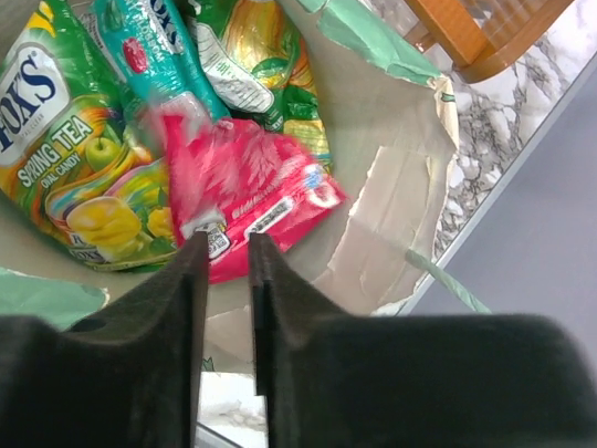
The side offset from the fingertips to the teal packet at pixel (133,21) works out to 5.0 centimeters to the left.
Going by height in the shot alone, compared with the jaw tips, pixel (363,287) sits lower.
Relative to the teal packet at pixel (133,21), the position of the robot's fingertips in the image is lower.
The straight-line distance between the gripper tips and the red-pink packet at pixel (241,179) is 5.8 centimeters.
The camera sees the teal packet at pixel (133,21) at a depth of 21.9 centimeters.
